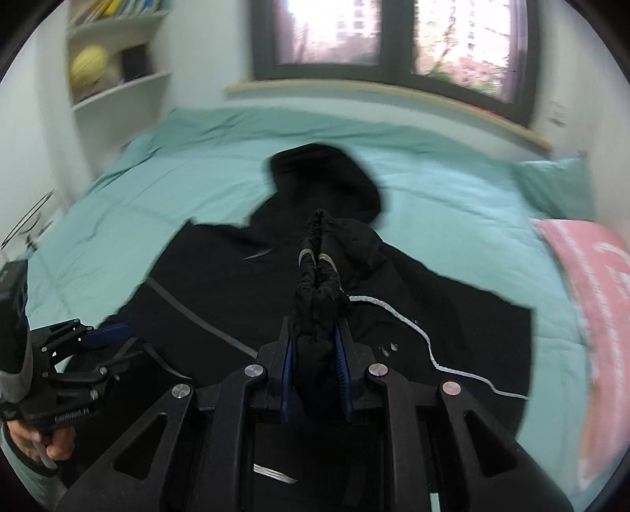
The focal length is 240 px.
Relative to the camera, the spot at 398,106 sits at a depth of 74.8 cm.
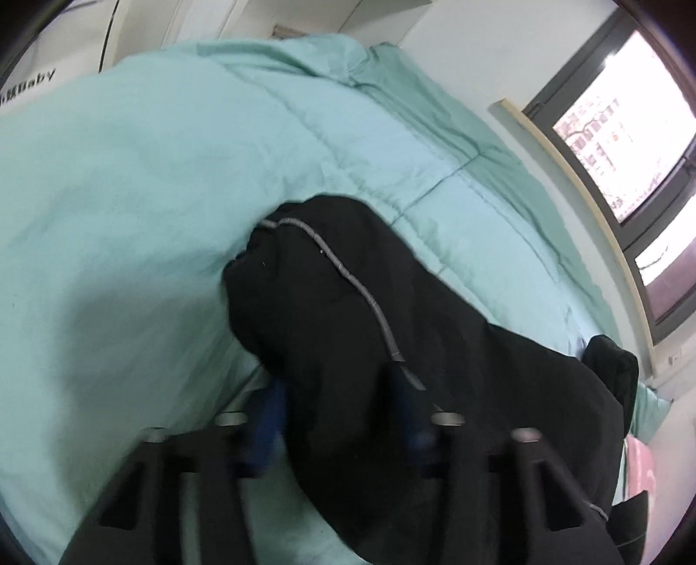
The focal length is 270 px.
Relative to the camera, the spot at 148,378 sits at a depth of 8.3 cm.
